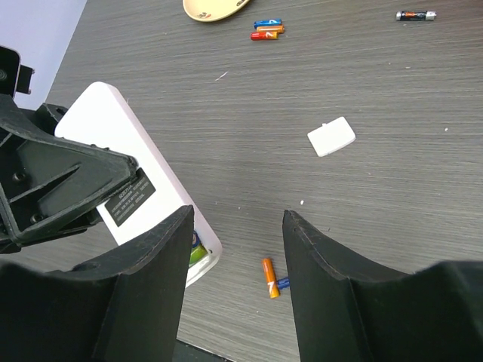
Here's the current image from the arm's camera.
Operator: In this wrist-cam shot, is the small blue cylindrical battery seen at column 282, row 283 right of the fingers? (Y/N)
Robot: Y.
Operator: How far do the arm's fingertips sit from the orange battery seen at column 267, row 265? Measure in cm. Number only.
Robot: 20.2
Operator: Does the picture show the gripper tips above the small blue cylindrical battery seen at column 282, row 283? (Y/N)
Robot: Y.
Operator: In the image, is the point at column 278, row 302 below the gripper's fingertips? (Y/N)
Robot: Y.
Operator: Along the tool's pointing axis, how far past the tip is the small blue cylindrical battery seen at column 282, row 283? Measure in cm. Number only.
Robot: 3.9
